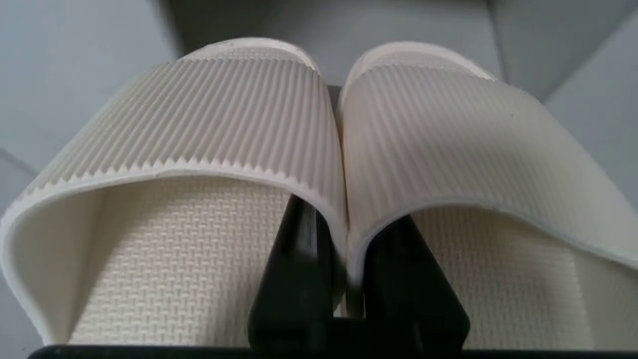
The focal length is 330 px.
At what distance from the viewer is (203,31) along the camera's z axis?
13.02 inches

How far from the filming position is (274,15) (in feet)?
1.061
